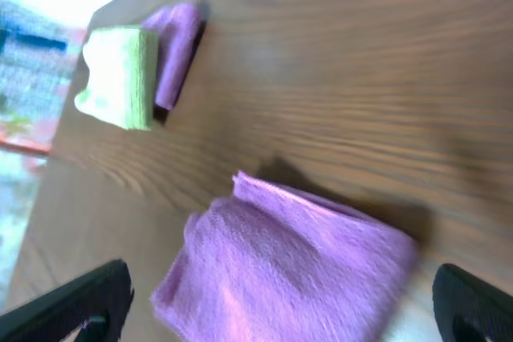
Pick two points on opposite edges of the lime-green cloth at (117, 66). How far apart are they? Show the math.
Real size ≈ 11.3 cm
Edges: (111, 122), (122, 27)
Size in pixels = √((122 − 111)² + (122 − 27)²) = 96 px
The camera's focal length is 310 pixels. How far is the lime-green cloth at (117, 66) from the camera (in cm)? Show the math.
Distance = focal length × real size / size in pixels = 310 × 11.3 / 96 = 36.5 cm
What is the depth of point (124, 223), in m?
0.40
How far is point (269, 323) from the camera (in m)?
0.17
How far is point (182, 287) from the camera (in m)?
0.23
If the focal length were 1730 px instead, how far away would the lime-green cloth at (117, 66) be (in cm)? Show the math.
Distance = focal length × real size / size in pixels = 1730 × 11.3 / 96 = 203.6 cm
